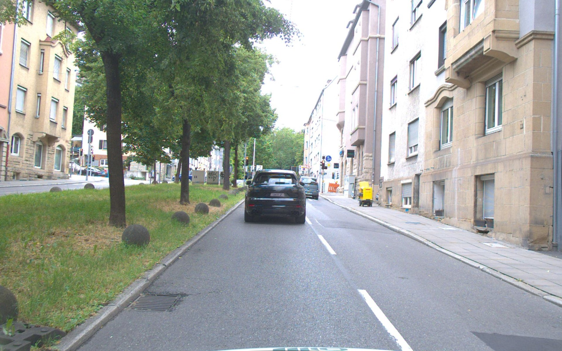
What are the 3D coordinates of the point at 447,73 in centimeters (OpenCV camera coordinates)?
(568, -331, 1663)

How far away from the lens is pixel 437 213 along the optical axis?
64.3ft

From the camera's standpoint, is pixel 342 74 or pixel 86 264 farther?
pixel 342 74

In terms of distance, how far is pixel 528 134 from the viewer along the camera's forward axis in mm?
12650

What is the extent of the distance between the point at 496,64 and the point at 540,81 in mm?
2420

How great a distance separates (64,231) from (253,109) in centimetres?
2437

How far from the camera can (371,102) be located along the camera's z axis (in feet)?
115

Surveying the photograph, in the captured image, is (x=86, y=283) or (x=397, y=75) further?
(x=397, y=75)

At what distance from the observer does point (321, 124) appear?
71368mm

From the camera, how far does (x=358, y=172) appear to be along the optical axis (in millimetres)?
38546

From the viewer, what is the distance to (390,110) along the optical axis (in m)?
28.2

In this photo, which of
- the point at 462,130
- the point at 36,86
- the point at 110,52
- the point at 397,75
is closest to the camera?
the point at 110,52

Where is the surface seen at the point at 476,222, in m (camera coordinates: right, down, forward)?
(6.28, 1.55, 15.51)

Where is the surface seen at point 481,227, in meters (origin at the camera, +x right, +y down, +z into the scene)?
(6.22, 1.66, 15.01)

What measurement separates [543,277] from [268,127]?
33.0 meters

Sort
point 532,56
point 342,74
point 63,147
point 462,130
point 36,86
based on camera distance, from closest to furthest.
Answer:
point 532,56, point 462,130, point 36,86, point 63,147, point 342,74

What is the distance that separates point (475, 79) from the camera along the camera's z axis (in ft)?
53.3

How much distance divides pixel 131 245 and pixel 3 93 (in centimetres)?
2934

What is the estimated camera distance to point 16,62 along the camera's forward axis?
3285 cm

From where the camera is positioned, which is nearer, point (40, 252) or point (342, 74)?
point (40, 252)

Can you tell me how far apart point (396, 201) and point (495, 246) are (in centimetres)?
1318

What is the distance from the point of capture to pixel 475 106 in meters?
16.1

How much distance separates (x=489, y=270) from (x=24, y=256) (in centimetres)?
797
